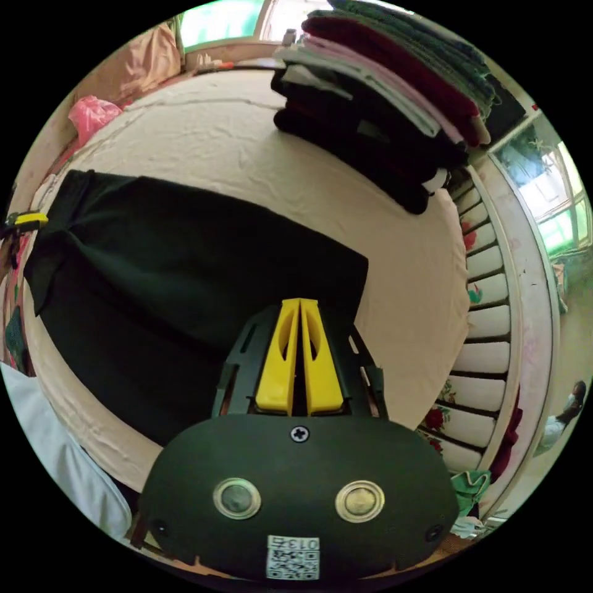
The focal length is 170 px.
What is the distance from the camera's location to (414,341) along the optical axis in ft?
0.635

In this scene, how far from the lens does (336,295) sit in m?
0.174

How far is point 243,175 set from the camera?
0.596ft

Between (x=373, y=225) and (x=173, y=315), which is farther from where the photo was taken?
(x=373, y=225)

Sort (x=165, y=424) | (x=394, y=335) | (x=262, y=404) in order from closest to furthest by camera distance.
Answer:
(x=262, y=404) < (x=165, y=424) < (x=394, y=335)

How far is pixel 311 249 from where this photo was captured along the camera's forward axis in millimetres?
176

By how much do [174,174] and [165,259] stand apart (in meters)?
0.140

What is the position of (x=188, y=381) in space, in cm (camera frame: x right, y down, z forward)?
(-10.0, 7.1, 12.9)

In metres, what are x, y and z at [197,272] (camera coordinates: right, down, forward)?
(-0.095, -0.029, 0.146)

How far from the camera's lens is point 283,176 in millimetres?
193

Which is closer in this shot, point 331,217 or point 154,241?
point 154,241

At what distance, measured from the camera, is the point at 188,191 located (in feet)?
0.511

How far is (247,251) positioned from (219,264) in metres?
0.030

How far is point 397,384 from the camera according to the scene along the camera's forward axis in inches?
7.04

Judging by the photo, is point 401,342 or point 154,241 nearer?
point 154,241

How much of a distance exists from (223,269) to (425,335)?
264 mm

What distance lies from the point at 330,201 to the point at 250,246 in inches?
4.87

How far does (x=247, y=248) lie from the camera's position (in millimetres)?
160

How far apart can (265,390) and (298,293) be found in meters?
0.112

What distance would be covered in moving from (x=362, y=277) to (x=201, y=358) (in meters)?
0.184

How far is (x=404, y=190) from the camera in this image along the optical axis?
0.214 meters

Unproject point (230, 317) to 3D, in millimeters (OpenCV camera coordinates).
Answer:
(-61, 13, 147)

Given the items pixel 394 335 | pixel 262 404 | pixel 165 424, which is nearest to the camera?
pixel 262 404
